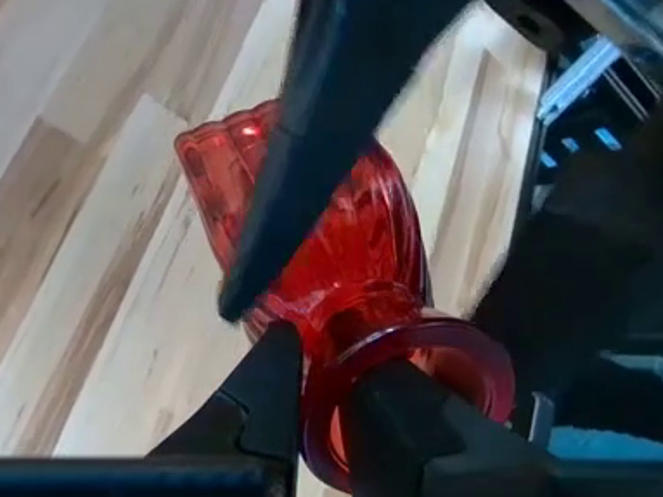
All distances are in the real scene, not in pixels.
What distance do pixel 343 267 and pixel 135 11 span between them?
0.303 m

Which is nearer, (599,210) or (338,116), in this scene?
(338,116)

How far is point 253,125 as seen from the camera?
0.133 metres

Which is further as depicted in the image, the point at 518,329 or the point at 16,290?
the point at 16,290

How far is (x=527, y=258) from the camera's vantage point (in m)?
0.125

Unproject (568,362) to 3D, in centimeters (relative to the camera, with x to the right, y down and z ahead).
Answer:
(4.5, 2.2, 11.2)

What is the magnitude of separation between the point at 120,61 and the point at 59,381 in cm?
19.2

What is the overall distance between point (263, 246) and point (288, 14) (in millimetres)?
370

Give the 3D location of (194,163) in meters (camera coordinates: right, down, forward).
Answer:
(-0.034, -0.021, 0.135)

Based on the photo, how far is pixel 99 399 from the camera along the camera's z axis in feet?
0.974

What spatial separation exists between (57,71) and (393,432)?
31.4 cm

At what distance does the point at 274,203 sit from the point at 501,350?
0.049m

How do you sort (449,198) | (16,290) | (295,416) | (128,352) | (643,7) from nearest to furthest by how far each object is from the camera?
(295,416) < (643,7) < (16,290) < (128,352) < (449,198)

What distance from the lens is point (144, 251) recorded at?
32.4cm

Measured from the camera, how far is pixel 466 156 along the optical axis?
53.6 centimetres

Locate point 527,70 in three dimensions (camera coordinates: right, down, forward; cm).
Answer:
(20.8, -19.1, 62.6)

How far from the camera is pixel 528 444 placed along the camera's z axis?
0.214 feet

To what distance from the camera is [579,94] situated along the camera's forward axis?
628mm

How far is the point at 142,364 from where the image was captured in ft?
1.032

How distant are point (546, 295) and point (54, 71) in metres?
0.296

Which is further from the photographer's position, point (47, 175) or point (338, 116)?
point (47, 175)

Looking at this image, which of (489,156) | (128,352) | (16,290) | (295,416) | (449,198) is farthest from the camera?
(489,156)

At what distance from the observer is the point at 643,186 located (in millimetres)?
116
